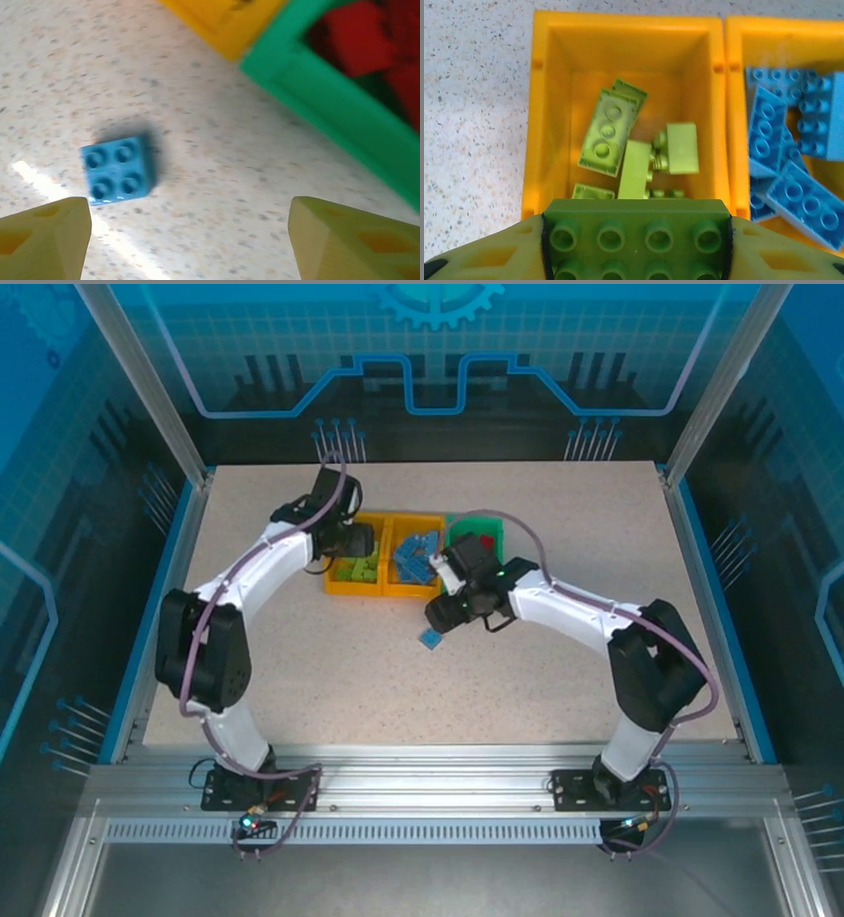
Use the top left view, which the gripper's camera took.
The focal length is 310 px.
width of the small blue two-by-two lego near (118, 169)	4.0 centimeters
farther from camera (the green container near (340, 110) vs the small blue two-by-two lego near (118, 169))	The small blue two-by-two lego
